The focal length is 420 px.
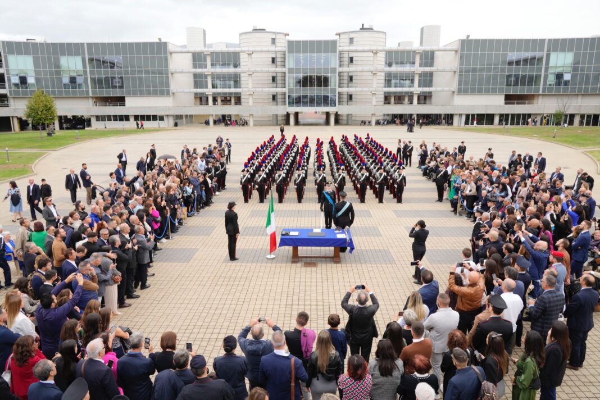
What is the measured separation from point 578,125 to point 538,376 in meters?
72.2

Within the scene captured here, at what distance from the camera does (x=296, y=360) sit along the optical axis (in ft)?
16.1

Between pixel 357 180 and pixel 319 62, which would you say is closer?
pixel 357 180

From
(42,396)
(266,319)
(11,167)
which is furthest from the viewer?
(11,167)

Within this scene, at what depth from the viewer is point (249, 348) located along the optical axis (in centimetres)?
521

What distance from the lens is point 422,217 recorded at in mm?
15906

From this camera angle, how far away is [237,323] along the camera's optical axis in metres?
8.21

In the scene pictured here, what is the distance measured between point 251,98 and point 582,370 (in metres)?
63.7

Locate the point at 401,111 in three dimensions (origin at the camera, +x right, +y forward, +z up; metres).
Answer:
(15.74, 64.19, 13.66)

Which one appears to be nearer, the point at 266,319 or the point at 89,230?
the point at 266,319

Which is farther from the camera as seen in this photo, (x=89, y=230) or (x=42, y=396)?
(x=89, y=230)

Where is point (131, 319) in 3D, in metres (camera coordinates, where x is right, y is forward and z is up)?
(-3.42, 8.45, -2.44)

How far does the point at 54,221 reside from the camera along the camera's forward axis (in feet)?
38.8

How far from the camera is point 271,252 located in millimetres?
11695

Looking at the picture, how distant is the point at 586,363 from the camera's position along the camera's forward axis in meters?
6.90

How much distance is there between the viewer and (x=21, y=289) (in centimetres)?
680

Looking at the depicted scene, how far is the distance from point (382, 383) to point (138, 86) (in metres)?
69.0

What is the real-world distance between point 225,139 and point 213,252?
3503cm

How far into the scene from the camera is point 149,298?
30.9 ft

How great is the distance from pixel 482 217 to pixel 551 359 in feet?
17.2

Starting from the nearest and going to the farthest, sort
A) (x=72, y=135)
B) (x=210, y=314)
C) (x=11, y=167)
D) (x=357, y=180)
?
(x=210, y=314) < (x=357, y=180) < (x=11, y=167) < (x=72, y=135)

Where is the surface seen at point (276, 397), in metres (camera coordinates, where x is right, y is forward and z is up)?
(-0.29, 4.99, -2.37)

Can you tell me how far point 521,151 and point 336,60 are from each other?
34.2 meters
